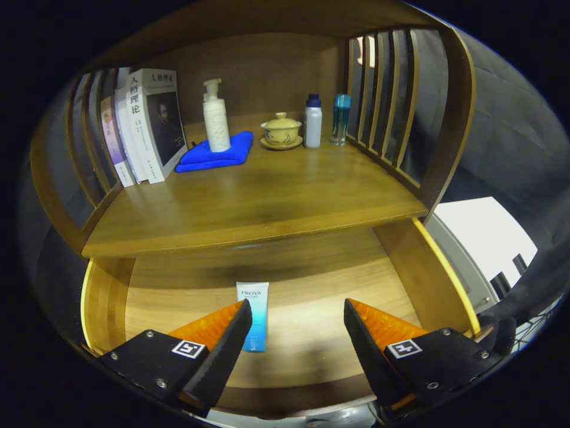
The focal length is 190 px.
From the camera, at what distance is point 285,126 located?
0.33 meters

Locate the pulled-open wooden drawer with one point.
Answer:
(108, 297)

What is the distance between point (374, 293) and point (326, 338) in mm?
102

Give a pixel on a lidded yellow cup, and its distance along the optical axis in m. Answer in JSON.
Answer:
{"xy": [281, 130], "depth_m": 0.332}

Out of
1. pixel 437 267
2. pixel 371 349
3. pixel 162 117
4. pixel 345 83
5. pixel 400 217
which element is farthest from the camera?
pixel 345 83

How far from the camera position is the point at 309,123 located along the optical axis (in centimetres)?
33.5

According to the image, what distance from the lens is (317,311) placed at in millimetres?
226

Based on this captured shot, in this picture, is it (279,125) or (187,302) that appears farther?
(279,125)

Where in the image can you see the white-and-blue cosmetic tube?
(255, 312)

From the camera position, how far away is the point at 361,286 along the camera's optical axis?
25.0cm

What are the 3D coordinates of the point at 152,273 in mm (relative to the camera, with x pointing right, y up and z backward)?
(-230, -113, -264)

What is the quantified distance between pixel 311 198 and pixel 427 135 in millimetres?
973

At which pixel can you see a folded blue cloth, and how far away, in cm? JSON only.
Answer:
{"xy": [218, 156], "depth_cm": 32.2}

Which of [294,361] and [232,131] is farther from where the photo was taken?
[232,131]

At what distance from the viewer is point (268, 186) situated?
0.885ft

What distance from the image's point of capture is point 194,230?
20.7 cm

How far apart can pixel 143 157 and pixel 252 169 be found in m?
0.20

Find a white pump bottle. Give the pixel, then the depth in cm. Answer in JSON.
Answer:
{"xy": [215, 119], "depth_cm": 30.4}

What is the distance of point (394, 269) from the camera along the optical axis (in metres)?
0.27

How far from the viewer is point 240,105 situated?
0.38m

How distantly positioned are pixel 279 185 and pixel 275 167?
6.0 cm

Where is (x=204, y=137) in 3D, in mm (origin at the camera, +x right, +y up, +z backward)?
(-197, 214, -412)

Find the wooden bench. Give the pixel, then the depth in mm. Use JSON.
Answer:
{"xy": [268, 202], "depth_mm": 242}
